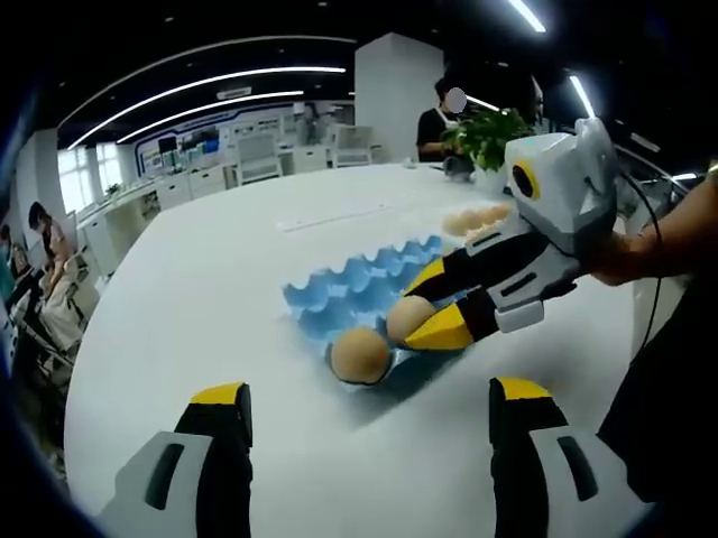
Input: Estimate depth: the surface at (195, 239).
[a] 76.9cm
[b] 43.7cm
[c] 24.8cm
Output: [b] 43.7cm
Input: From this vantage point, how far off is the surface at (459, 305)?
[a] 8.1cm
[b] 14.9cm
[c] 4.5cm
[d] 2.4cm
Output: [b] 14.9cm
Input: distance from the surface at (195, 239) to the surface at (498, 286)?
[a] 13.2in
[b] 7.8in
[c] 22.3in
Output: [c] 22.3in
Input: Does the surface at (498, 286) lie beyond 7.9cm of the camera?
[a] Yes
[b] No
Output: [a] Yes
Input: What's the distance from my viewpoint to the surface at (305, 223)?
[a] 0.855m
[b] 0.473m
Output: [b] 0.473m
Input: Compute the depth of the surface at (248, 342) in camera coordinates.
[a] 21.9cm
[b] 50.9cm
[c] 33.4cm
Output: [a] 21.9cm
